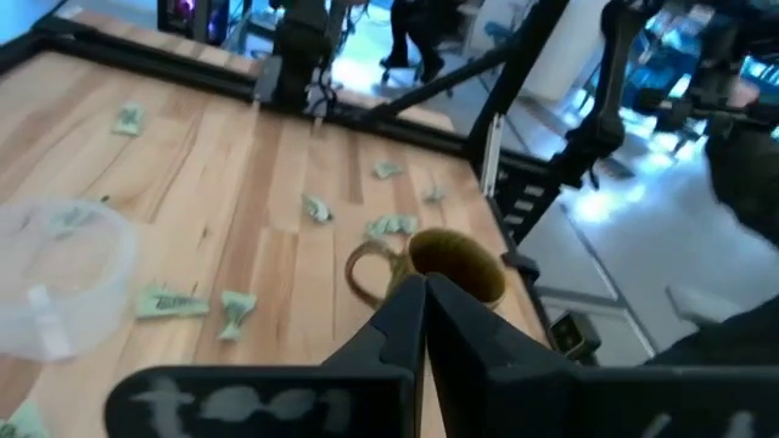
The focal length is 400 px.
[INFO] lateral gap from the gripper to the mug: 41 mm to the right.
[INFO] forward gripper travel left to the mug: 279 mm.
